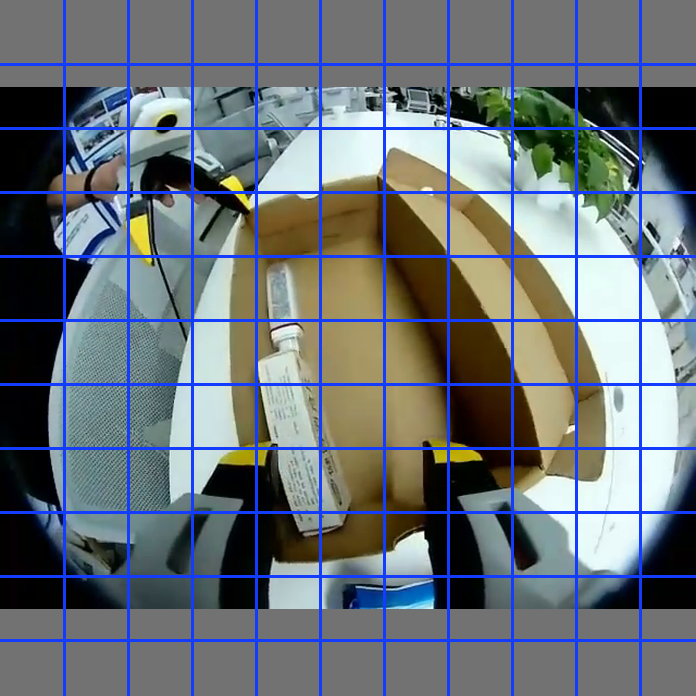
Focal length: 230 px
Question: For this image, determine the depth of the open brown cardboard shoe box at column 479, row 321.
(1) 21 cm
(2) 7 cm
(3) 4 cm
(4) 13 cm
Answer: (4) 13 cm

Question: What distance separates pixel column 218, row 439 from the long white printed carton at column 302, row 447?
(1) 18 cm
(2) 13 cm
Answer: (2) 13 cm

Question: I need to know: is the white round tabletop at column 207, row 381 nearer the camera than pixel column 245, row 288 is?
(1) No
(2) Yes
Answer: (1) No

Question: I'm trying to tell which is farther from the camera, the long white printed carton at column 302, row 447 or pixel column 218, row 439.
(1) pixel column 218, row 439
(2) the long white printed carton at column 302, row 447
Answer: (1) pixel column 218, row 439

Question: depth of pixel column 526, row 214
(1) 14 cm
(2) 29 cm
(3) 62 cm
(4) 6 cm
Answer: (2) 29 cm

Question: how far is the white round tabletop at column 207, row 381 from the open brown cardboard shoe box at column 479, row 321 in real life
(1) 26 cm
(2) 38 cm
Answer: (1) 26 cm

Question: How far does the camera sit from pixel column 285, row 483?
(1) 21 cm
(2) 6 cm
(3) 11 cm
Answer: (3) 11 cm

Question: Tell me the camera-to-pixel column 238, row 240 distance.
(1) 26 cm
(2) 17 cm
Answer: (2) 17 cm

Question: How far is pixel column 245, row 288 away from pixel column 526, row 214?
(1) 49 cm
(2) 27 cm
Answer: (1) 49 cm

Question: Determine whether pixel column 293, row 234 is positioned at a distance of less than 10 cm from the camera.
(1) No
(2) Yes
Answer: (1) No

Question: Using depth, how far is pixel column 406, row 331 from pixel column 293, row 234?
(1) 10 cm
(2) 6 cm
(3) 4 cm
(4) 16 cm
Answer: (4) 16 cm

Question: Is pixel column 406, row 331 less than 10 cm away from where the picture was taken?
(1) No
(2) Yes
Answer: (1) No

